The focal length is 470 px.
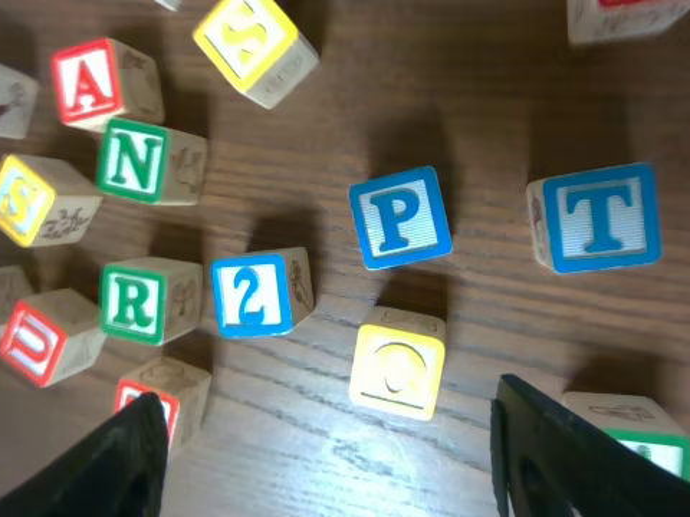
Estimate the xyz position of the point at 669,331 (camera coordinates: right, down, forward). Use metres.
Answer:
(0.115, 0.026, 0.172)

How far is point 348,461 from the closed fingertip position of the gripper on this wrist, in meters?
0.12

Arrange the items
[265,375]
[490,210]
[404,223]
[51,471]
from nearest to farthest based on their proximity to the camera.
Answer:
[51,471] < [404,223] < [490,210] < [265,375]

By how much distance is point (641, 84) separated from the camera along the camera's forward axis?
0.17m

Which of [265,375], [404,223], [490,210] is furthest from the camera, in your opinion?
[265,375]

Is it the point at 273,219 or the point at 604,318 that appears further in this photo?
the point at 273,219

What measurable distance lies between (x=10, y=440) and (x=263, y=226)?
0.630 feet

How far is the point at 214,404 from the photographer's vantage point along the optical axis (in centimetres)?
21.4

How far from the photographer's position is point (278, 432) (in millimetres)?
209

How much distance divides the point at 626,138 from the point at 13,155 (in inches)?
9.47

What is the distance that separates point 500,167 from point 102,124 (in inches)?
6.19

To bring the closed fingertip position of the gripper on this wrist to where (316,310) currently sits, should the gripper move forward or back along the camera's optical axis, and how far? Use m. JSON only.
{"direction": "forward", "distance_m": 0.104}

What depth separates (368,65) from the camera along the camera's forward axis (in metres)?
0.18

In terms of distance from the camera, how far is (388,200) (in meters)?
0.16

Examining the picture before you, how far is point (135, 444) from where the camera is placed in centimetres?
8.4

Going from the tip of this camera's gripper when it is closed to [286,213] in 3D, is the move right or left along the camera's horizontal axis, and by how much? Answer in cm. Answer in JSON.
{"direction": "left", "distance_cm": 1.9}

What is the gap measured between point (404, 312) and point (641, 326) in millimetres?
85

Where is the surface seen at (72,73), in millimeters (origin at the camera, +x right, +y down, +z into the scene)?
(-109, -74, 178)

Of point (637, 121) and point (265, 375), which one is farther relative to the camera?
point (265, 375)

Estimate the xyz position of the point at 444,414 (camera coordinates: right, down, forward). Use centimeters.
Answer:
(4.0, 6.3, 19.2)

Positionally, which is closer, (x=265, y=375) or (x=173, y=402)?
(x=173, y=402)

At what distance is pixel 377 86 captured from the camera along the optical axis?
0.603ft

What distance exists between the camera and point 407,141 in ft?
0.60

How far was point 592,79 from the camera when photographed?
6.63 inches

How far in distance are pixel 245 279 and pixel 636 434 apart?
0.452 ft

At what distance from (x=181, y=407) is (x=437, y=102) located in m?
0.16

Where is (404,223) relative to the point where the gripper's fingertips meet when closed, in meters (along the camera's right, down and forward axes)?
(0.025, -0.046, 0.062)
